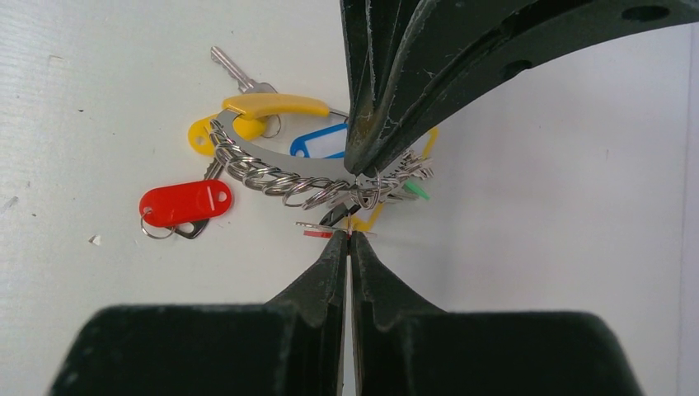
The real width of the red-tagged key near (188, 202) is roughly 2.2cm.
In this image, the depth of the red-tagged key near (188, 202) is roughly 20.1cm.
